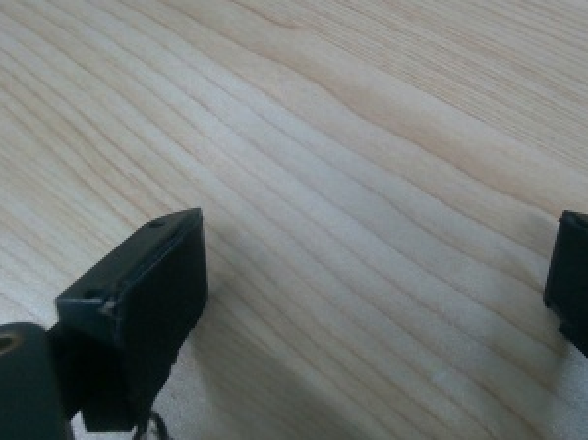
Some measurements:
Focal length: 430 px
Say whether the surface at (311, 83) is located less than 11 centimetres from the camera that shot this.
Nope.

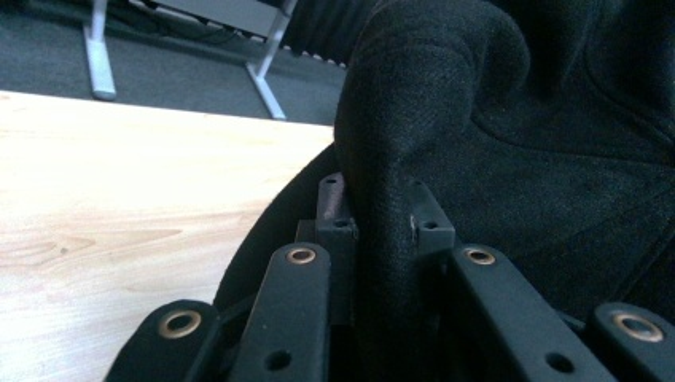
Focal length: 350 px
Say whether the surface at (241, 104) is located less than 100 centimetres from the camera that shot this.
Nope.

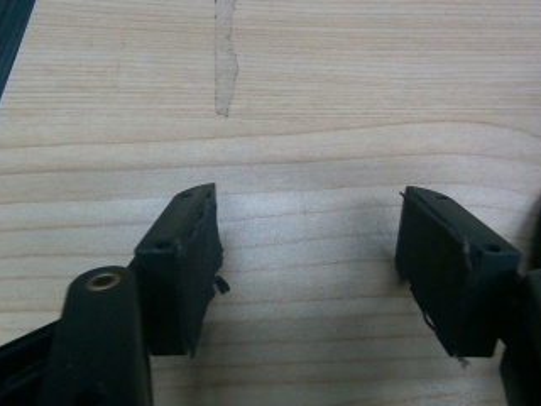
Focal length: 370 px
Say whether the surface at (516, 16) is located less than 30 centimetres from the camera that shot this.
Yep.

